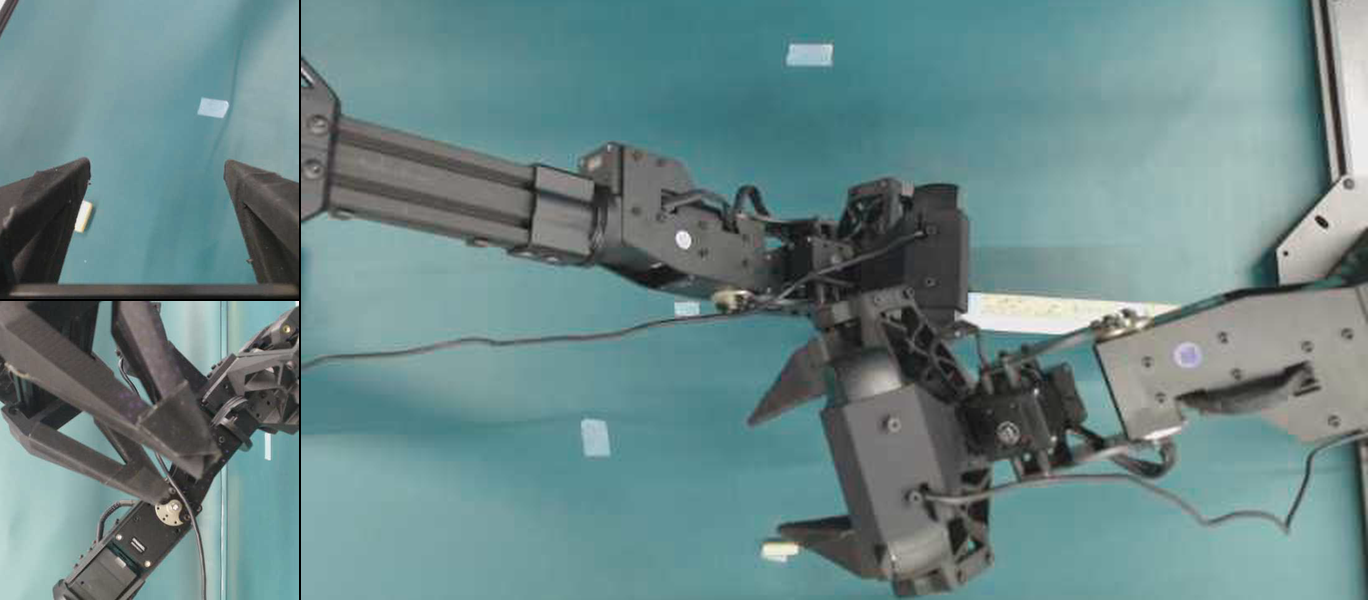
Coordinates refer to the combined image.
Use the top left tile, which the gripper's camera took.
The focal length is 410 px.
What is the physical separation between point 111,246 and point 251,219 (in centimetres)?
22.2

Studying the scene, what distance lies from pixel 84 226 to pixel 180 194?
86mm

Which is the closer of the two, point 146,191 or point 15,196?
point 15,196

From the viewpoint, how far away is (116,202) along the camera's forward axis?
34.6 centimetres

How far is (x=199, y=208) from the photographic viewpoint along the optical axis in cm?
34.9

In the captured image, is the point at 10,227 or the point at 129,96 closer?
the point at 10,227

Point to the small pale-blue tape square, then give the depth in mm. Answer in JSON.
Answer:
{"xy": [213, 108], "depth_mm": 379}

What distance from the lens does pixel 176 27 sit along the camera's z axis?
405 mm

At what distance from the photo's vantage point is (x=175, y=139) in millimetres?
367

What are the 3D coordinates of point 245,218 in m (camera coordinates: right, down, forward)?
(0.032, 0.023, 0.132)

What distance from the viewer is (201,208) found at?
1.146 feet

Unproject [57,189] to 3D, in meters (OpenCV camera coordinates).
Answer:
(-0.027, 0.012, 0.121)

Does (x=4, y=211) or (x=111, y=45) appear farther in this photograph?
(x=111, y=45)

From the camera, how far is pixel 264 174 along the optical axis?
4.94 inches

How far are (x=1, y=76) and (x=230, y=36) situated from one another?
0.224 metres

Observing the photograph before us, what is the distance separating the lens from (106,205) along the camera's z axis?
1.128ft

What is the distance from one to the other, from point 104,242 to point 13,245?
9.73 inches

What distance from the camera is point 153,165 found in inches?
14.09
